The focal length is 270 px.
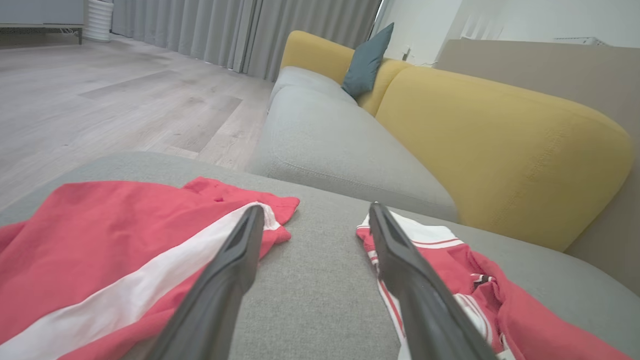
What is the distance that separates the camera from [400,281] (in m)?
0.076

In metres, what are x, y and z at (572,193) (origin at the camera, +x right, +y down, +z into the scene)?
(0.618, 0.033, 0.646)

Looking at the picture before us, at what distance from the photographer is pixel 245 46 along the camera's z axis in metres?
3.332

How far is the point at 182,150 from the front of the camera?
1191 millimetres

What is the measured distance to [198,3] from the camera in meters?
3.113

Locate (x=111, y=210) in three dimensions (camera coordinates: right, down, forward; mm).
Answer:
(-178, 26, 222)

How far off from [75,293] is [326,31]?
3760 mm

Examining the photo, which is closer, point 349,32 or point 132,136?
point 132,136

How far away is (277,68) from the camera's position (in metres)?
3.503

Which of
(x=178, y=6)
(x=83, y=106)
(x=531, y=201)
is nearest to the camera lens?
(x=531, y=201)

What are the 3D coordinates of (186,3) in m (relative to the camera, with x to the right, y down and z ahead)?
(-1.556, -2.072, 3.100)

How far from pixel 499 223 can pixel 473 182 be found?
0.133 meters

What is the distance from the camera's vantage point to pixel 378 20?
325.8 cm

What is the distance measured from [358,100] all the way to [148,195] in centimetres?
185.9

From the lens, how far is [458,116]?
0.918 meters

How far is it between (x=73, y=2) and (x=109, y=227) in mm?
2961

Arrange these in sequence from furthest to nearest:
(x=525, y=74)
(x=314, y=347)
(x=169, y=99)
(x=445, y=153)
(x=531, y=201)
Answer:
1. (x=169, y=99)
2. (x=525, y=74)
3. (x=445, y=153)
4. (x=531, y=201)
5. (x=314, y=347)

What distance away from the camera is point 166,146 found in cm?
117.3

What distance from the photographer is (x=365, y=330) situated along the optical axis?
23.2 cm

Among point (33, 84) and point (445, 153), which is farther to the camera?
point (33, 84)

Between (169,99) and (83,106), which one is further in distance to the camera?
(169,99)

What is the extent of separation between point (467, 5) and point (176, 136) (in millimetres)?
1833

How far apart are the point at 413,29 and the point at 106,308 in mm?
2598
